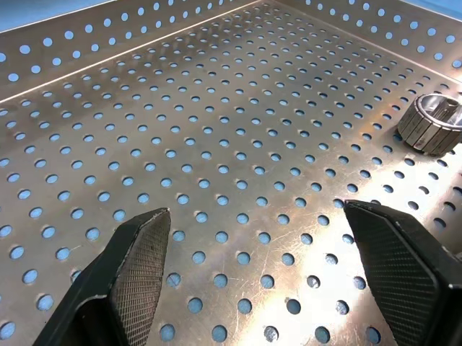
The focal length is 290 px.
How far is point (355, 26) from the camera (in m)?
0.280
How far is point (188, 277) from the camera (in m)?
0.134
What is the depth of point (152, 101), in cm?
20.5
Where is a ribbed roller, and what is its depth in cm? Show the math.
Position in the image: (432, 125)
Endpoints: (415, 150), (451, 98)
Apparent size = sqrt((451 - 415)**2 + (150 - 98)**2) = 63 px
True size ~ 4.0 cm
Depth = focal length * true size / apparent size = 290 * 4.0 / 63 = 18.4 cm
